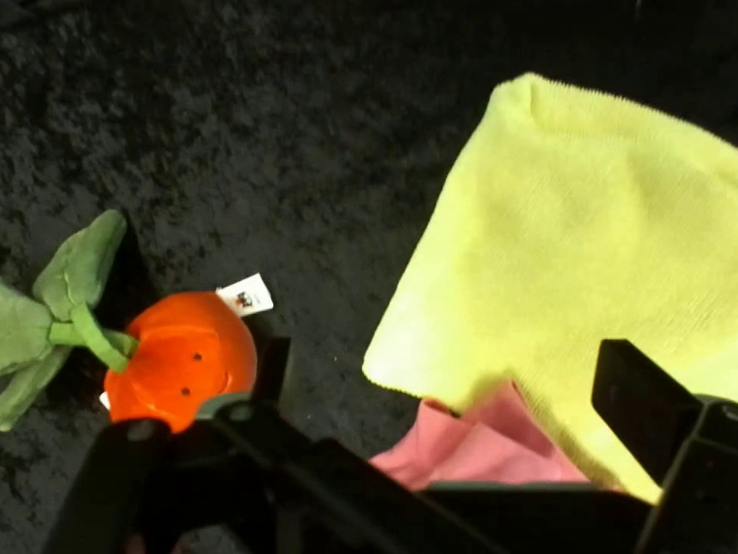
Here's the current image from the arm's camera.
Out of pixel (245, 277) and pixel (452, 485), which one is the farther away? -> Pixel (245, 277)
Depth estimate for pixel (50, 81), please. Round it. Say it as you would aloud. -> Thirteen inches
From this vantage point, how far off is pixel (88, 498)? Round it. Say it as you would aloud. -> Three inches
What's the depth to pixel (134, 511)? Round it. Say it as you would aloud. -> Three inches
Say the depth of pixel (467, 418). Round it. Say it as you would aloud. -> Twelve inches
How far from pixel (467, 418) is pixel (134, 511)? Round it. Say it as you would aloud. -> Nine inches
